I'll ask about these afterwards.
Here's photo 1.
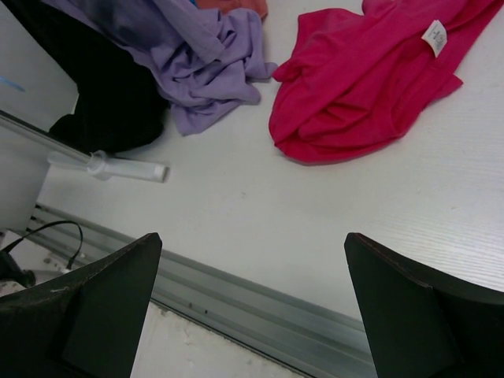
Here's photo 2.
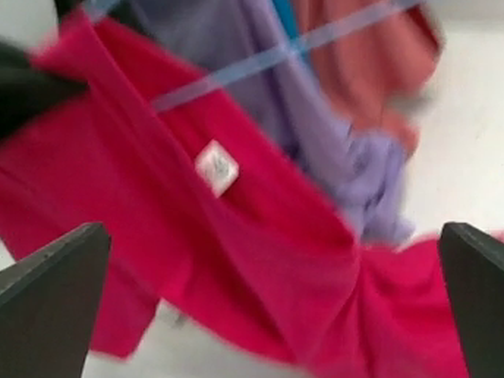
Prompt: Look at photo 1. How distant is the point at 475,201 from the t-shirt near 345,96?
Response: approx. 18.3 cm

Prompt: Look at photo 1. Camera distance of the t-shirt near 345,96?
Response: approx. 37.2 cm

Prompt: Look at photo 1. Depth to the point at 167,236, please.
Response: approx. 50.8 cm

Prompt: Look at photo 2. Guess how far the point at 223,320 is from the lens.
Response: approx. 42.8 cm

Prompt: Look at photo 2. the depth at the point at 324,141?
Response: approx. 54.0 cm

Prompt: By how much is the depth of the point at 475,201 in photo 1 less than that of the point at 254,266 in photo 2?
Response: 7.2 cm

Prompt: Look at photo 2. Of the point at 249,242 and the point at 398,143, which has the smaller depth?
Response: the point at 249,242

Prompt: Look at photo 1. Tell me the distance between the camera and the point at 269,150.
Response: approx. 46.0 cm

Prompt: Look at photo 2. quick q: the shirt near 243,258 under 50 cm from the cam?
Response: yes

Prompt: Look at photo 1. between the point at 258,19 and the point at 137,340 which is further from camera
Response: the point at 258,19

